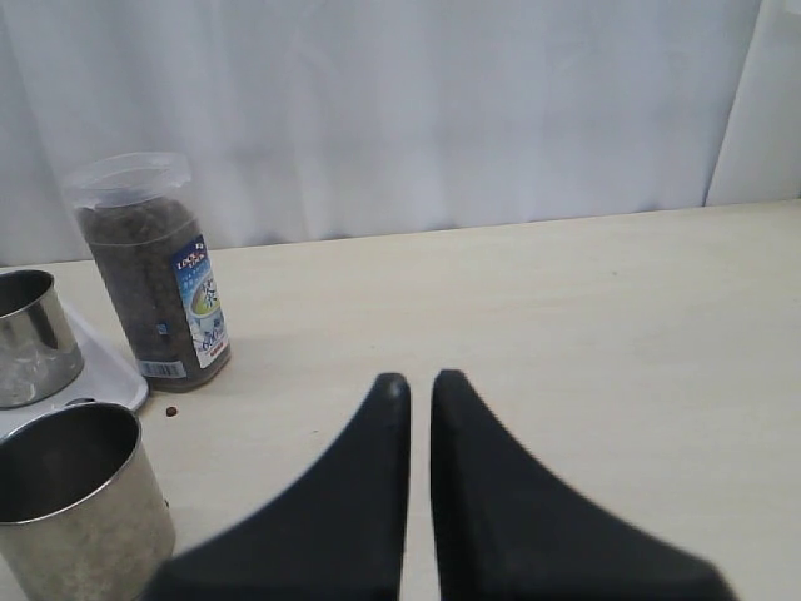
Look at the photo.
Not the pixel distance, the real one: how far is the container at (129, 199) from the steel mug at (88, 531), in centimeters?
About 20.7 cm.
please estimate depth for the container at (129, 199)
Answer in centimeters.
Roughly 40.5 cm from the viewpoint.
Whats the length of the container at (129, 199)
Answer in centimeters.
Roughly 17.8 cm.
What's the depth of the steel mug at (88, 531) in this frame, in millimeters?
Somewhere near 287 mm.
